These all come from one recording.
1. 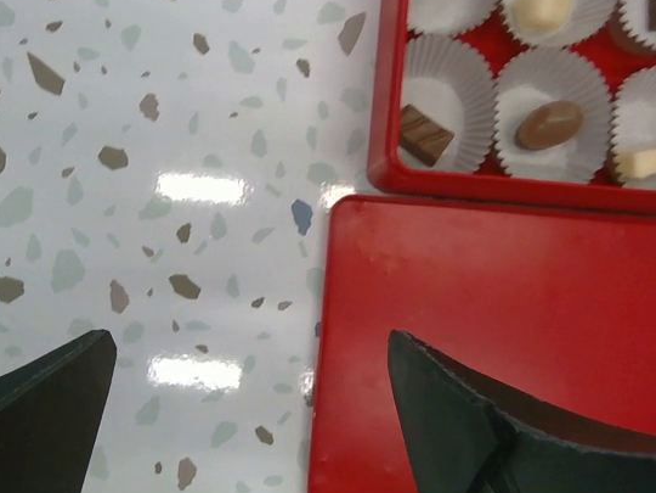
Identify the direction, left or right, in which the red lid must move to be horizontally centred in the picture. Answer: left
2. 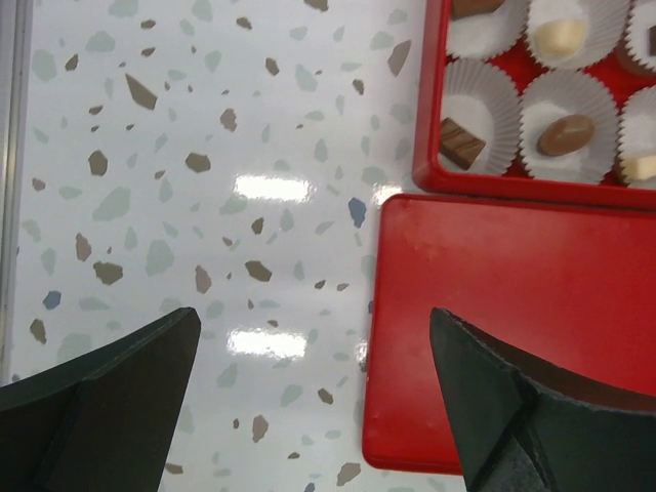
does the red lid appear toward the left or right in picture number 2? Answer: right
